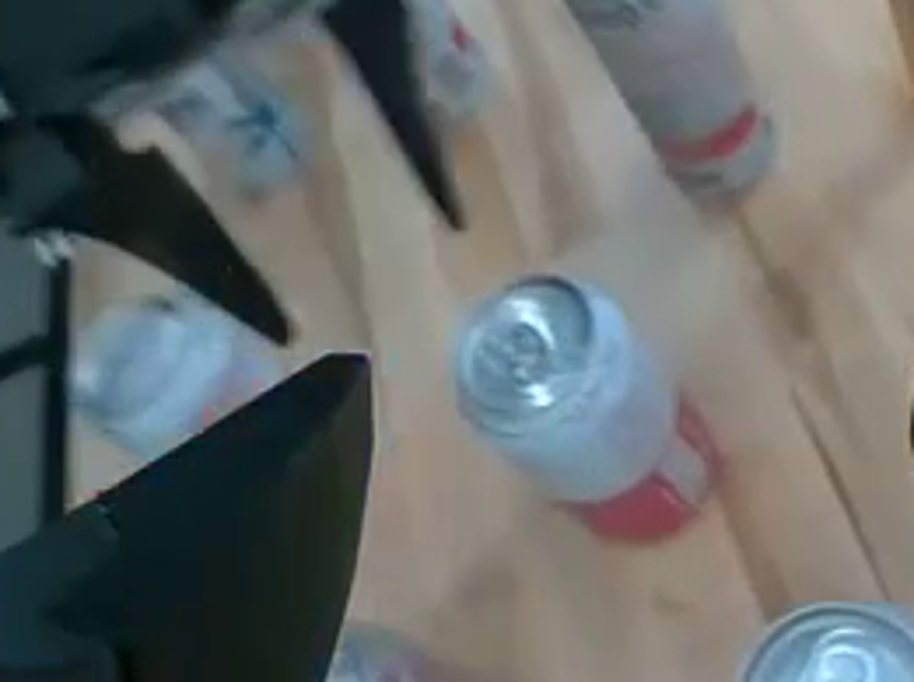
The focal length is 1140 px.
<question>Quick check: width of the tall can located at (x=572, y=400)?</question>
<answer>approx. 0.06 meters</answer>
